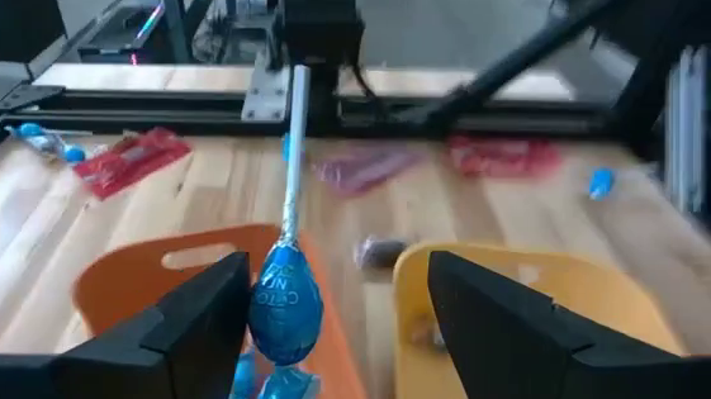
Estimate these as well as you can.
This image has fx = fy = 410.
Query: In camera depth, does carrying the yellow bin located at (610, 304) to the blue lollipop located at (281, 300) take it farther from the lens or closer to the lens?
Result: closer
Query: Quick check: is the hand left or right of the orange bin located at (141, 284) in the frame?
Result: right
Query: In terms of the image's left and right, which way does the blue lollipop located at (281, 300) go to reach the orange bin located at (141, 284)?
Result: left
